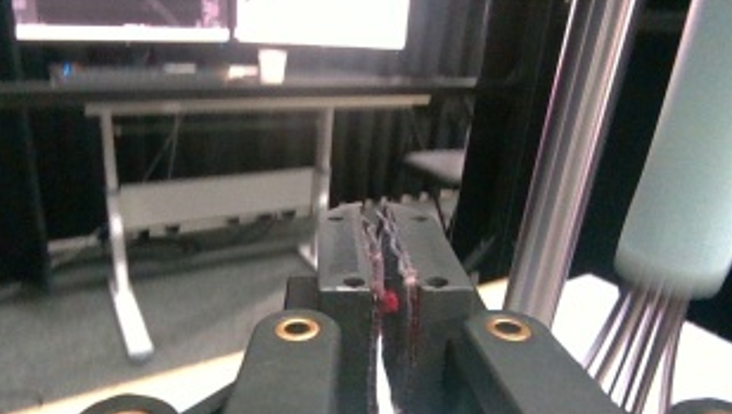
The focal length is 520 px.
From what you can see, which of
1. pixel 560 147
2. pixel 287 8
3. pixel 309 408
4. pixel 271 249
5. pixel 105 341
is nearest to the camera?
pixel 309 408

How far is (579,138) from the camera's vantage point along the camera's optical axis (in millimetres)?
168

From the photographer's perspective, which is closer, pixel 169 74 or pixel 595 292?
pixel 595 292

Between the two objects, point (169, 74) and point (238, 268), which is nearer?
point (169, 74)

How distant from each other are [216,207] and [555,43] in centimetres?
112.3

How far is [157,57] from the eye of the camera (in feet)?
4.83

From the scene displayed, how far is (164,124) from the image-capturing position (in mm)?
1746

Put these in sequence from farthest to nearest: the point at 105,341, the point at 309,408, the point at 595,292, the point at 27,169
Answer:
the point at 105,341, the point at 27,169, the point at 595,292, the point at 309,408

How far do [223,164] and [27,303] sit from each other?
81.3 cm

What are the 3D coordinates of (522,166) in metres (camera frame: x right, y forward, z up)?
(0.435, 1.493, 0.111)

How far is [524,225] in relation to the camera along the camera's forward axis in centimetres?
18.6

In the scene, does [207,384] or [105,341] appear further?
[105,341]

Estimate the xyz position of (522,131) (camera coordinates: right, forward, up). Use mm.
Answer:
(429, 1478, 208)

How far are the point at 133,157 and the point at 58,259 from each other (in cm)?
47.5

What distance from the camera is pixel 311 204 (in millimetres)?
1898

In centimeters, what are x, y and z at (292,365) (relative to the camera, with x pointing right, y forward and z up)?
(-0.9, 6.3, -2.0)

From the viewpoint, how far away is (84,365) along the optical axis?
1.32m

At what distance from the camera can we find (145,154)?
1.75m

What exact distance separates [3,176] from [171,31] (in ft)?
2.03

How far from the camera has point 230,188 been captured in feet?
5.58

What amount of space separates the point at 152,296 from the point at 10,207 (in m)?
0.52

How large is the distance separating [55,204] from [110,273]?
1.059 feet

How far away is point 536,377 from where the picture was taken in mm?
63
